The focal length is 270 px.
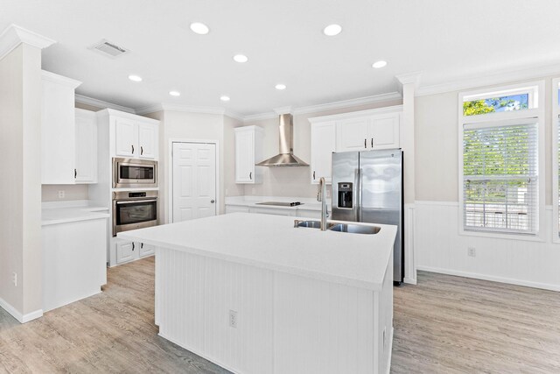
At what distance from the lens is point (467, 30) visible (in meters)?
2.36

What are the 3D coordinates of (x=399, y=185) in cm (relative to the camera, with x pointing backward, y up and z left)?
(-329, 2, -146)

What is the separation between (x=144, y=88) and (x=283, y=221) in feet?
9.54

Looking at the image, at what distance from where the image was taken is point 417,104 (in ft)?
12.7

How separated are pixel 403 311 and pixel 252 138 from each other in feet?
12.0

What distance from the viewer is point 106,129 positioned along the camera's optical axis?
397 centimetres

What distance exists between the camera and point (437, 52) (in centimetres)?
277

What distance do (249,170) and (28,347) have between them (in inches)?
145

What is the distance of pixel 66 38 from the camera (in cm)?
247

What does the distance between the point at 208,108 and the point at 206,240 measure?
143 inches

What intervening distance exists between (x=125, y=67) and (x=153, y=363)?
3.03 metres

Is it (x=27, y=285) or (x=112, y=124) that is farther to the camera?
(x=112, y=124)

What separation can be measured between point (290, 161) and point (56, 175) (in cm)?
309

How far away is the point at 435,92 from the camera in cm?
373

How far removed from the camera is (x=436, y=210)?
3.79 meters

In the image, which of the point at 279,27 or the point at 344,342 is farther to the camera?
the point at 279,27

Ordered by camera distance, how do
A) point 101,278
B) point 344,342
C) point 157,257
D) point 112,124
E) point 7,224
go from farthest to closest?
point 112,124 > point 101,278 > point 7,224 > point 157,257 > point 344,342

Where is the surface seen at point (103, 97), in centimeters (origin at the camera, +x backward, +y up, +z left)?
(-420, 139, 275)

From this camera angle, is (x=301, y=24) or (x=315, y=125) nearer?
(x=301, y=24)

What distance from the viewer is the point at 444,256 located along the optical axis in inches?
147

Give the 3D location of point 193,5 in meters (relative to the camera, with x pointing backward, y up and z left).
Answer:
(-2.03, 1.36, 0.65)

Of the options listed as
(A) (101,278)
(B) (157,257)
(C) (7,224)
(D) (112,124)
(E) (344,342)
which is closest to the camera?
(E) (344,342)

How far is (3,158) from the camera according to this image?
2619mm
